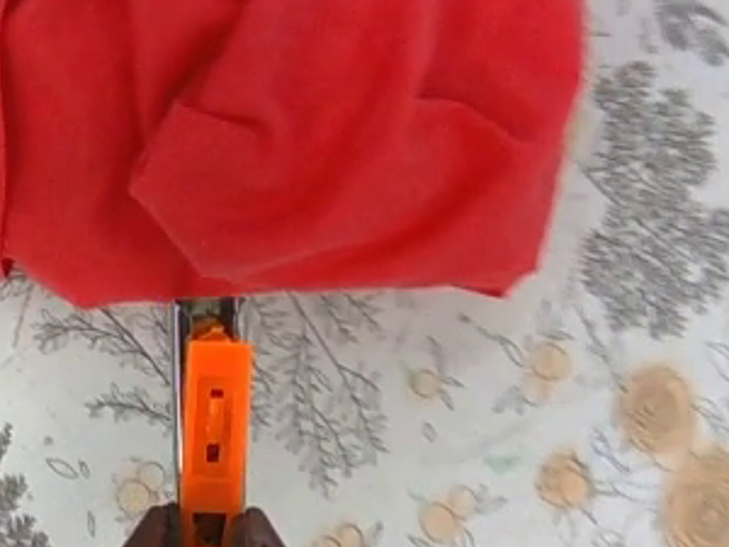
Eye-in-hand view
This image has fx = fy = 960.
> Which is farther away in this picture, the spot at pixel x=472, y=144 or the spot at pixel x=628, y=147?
Probably the spot at pixel x=628, y=147.
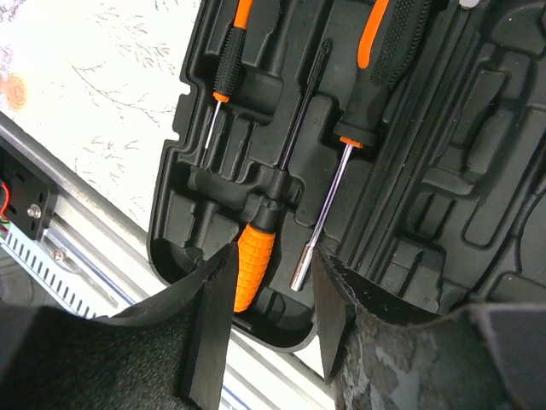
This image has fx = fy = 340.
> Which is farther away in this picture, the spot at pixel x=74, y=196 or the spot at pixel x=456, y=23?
Probably the spot at pixel x=74, y=196.
